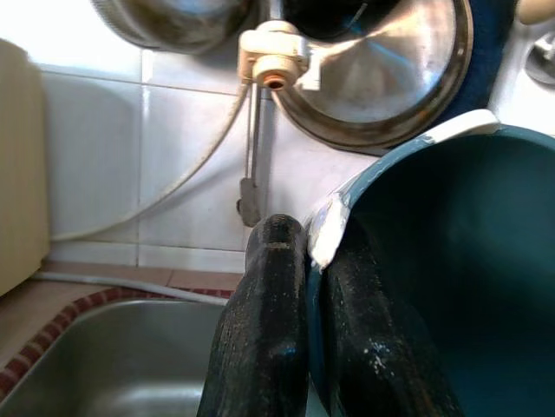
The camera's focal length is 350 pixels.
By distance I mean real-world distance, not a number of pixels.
The direct distance between pixel (x=156, y=110) and pixel (x=412, y=54) works out to 35.2 centimetres.
The distance of pixel (x=247, y=16) from pixel (x=212, y=186) is about 23.4 centimetres.
From the lens, pixel (x=283, y=192) is about 54.4 centimetres away.
The estimated depth of pixel (x=156, y=110) from the camera is 49.8 centimetres.
The estimated depth of pixel (x=247, y=16) from the camera is 43.6 centimetres.
In the real scene, pixel (x=62, y=264) and pixel (x=330, y=300) are separated by 55.2 centimetres, point to point.
The z-distance from the camera to pixel (x=212, y=186) is 52.7 centimetres.
Out of pixel (x=412, y=54) and pixel (x=330, y=300), closest to the camera is pixel (x=330, y=300).
